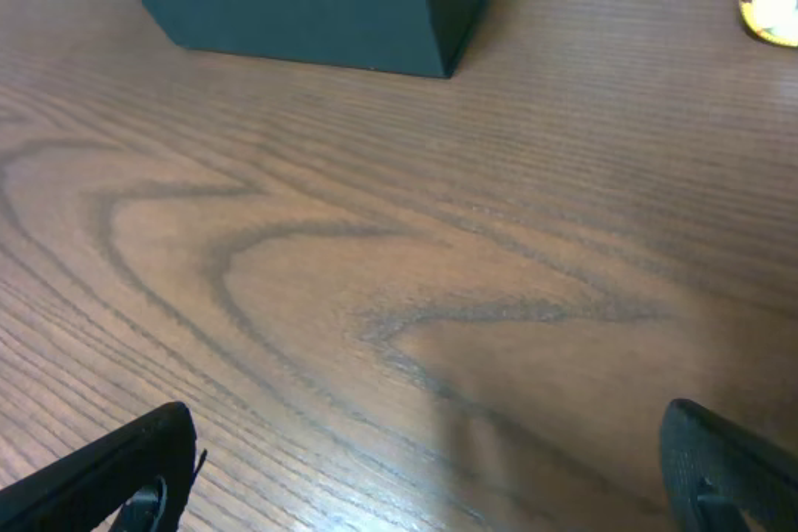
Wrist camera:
Laterally, the dark teal matte cardboard box at pixel (393, 36) lies away from the gripper tips by 0.015 meters to the left.
The along-axis distance from the fingertips to the dark teal matte cardboard box at pixel (393, 36) works out to 0.194 meters.
On the wrist cam picture, the dark teal matte cardboard box at pixel (393, 36) is away from where the fingers aim, vertically, by 0.076 meters up.
